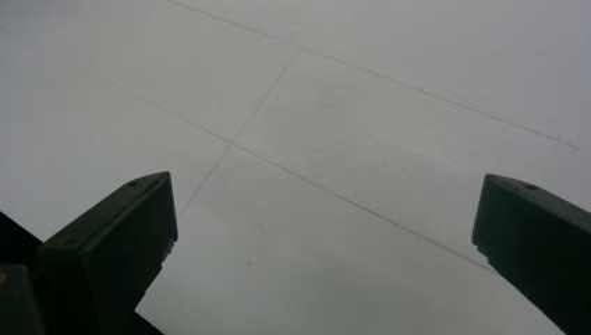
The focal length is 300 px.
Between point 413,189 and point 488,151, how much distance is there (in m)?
0.05

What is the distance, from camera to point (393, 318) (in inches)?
5.90

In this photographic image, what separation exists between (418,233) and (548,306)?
0.09m

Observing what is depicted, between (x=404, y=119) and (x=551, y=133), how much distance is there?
0.284 ft

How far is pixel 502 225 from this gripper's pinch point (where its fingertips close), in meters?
0.06

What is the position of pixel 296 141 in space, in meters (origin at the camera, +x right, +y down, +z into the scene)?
(0.001, -0.017, 0.195)

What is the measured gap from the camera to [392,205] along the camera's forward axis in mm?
173

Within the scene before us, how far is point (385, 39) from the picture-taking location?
0.22 m

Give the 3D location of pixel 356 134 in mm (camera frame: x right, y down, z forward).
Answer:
(39, -21, 193)

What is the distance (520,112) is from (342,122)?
0.369 feet

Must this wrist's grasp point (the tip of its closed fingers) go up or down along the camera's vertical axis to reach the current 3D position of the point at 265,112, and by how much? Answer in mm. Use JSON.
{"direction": "up", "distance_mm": 46}

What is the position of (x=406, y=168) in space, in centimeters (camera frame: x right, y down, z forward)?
(6.7, 0.0, 18.1)

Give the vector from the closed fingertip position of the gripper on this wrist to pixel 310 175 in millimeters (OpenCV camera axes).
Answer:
(1, -4, 72)

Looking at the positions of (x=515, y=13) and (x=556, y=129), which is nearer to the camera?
(x=556, y=129)

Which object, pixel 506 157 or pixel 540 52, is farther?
pixel 540 52

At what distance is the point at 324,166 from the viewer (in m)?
0.19

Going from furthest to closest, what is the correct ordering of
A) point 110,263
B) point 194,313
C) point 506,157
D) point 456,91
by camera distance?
point 456,91 > point 506,157 > point 194,313 > point 110,263

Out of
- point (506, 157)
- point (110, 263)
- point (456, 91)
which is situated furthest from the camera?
point (456, 91)

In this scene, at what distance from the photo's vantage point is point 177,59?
23.3cm

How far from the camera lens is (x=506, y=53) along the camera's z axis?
0.21 meters

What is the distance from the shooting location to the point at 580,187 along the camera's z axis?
0.17 meters

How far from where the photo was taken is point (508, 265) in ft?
0.28

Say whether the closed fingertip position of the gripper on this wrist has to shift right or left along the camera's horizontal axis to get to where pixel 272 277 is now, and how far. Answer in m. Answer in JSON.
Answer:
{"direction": "left", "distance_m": 0.021}

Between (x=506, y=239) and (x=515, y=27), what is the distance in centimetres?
20.7

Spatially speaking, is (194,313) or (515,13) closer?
(194,313)

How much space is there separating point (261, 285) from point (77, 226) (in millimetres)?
115

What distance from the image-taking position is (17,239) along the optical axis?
0.19 metres
